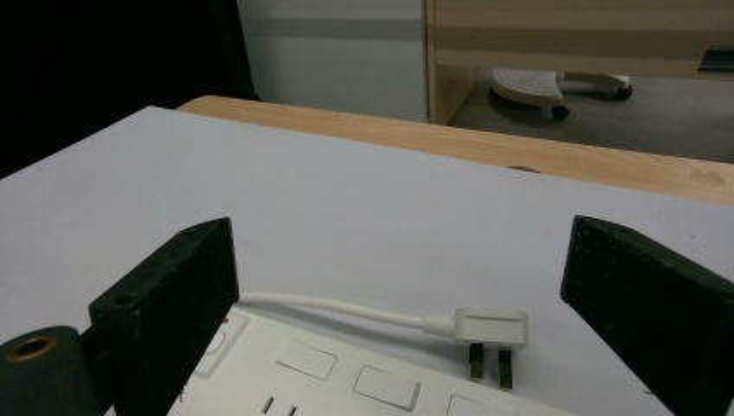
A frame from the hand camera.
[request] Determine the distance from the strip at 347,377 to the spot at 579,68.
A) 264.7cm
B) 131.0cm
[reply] B)
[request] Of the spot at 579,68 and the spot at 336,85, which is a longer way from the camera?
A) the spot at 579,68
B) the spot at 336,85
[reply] B)
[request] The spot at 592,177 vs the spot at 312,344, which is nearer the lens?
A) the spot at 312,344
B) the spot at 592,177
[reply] A)
